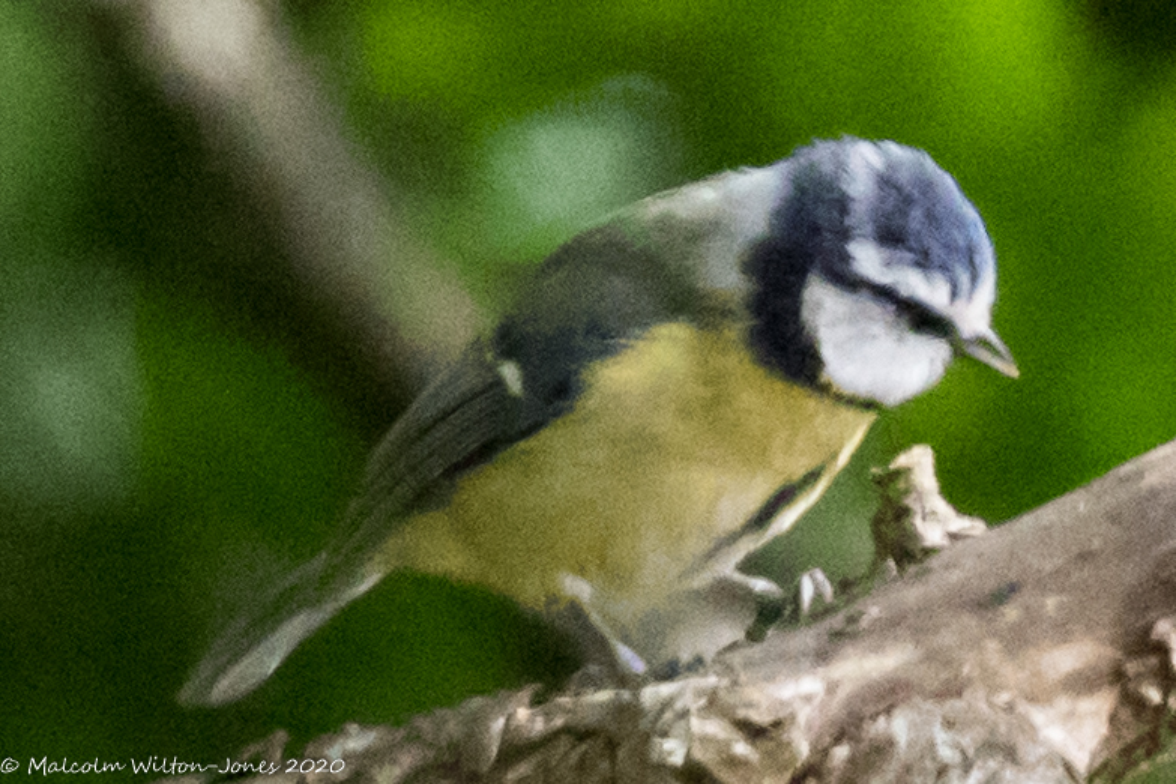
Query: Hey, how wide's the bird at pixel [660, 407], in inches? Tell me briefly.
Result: From the image, the width of the bird at pixel [660, 407] is estimated at 1.8 in.
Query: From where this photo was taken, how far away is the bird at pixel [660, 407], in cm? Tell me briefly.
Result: The z-distance from the camera to the bird at pixel [660, 407] is 15.8 cm.
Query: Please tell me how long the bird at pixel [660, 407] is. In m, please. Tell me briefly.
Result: Physically, the bird at pixel [660, 407] is about 0.105 m in length.
